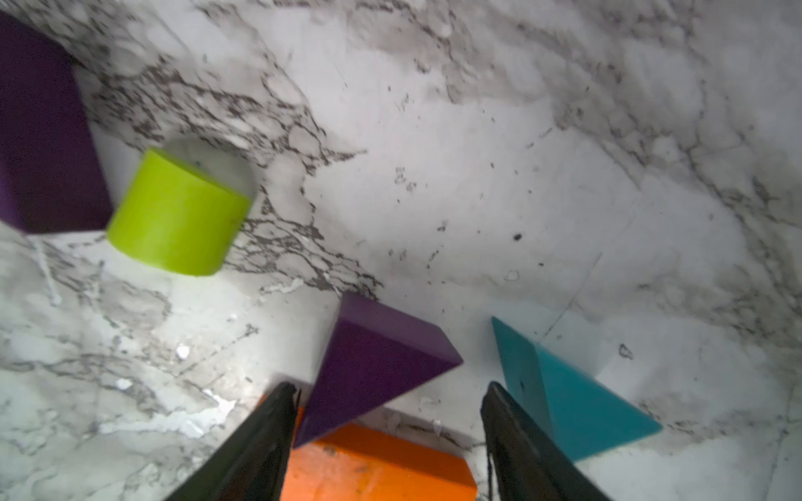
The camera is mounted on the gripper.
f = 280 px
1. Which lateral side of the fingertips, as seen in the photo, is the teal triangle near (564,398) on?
right
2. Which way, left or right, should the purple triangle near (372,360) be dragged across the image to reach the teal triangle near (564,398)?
right
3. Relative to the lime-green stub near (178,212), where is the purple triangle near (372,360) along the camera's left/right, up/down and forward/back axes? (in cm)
right: 6.0 centimetres; down: 4.3 centimetres; forward: 0.1 centimetres
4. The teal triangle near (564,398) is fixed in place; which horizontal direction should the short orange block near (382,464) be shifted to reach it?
right
